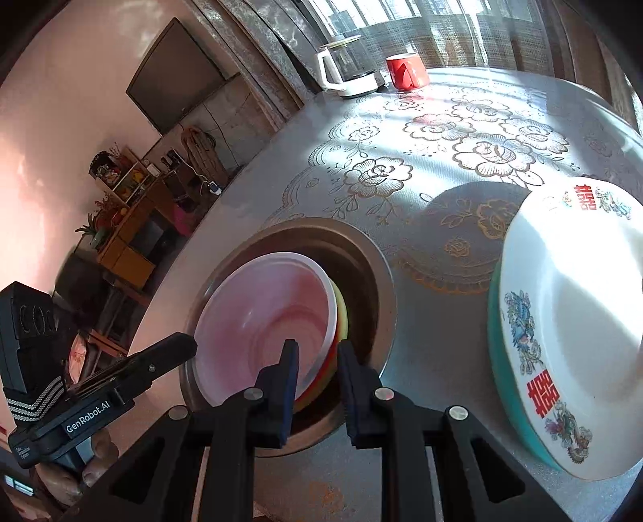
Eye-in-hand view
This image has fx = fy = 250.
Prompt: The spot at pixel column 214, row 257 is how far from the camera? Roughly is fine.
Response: 34 centimetres

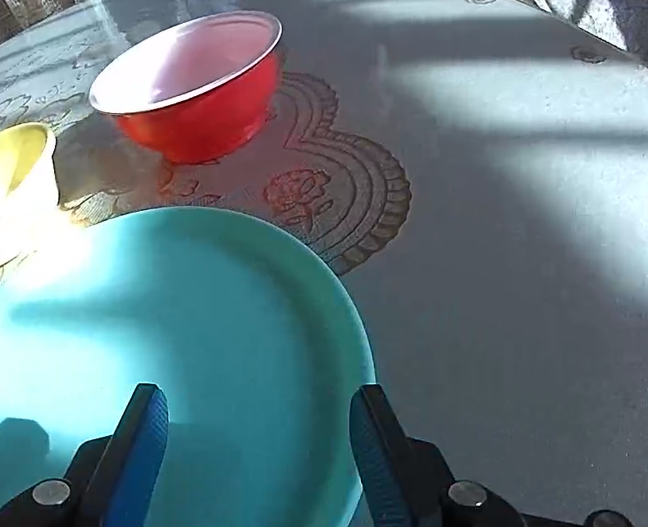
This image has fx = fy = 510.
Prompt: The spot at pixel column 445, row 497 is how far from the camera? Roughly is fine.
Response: 8 centimetres

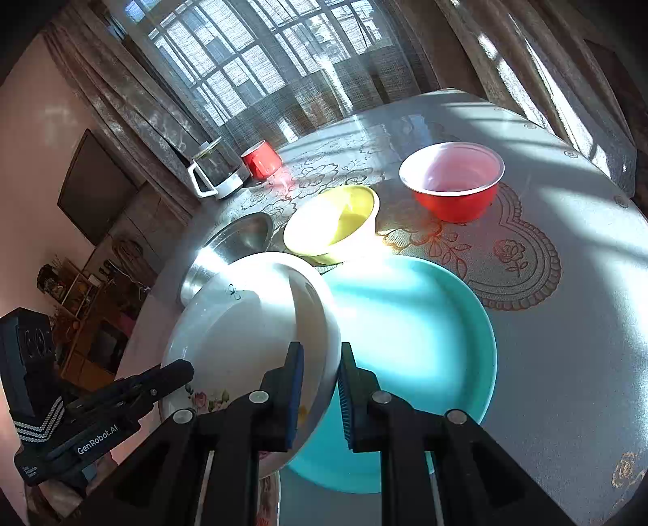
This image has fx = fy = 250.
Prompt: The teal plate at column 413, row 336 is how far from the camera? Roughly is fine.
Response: 18 centimetres

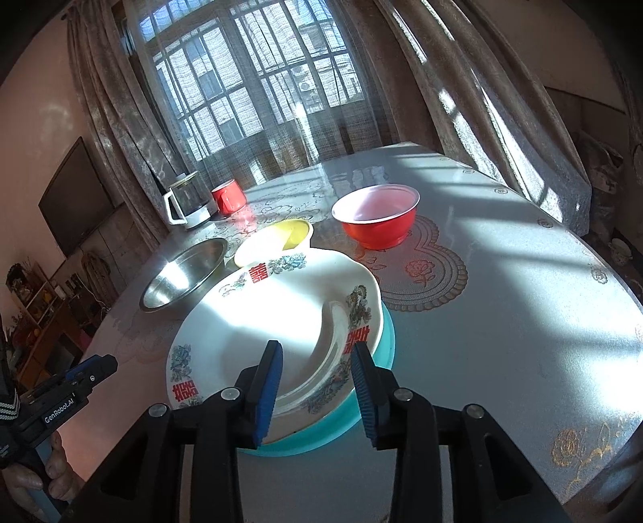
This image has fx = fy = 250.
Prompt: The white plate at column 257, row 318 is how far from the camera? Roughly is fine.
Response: 24 centimetres

